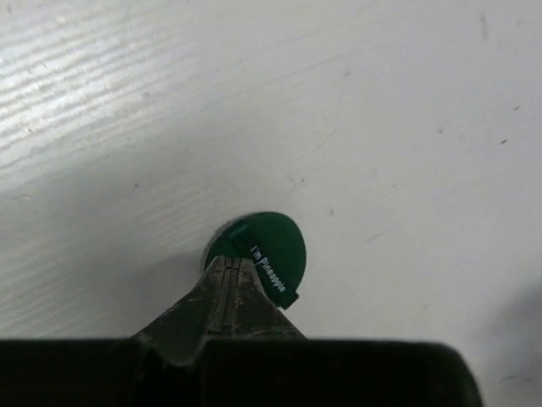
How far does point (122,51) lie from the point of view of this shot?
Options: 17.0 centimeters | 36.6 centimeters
17.0 centimeters
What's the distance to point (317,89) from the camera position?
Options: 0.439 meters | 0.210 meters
0.210 meters
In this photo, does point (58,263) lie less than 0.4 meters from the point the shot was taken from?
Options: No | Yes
Yes
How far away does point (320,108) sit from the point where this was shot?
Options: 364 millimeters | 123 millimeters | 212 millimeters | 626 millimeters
212 millimeters
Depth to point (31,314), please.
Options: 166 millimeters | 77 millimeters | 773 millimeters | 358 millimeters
166 millimeters
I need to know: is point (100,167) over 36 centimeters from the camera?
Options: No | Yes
No
